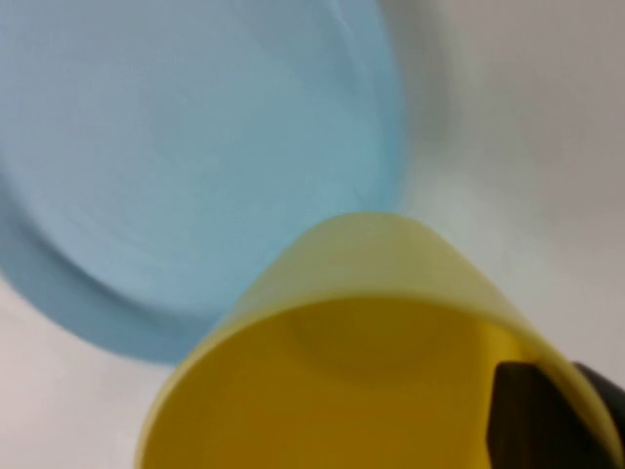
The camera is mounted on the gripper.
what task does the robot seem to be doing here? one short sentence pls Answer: It seems to be moving a yellow cup to or from a light blue plate.
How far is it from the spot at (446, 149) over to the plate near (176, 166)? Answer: 11.5 cm
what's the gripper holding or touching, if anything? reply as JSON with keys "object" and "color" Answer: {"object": "cup", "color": "yellow"}
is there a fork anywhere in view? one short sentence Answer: No, there's no fork in view.
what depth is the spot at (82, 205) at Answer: 26.7 cm
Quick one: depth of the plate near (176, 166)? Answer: 25.6 cm
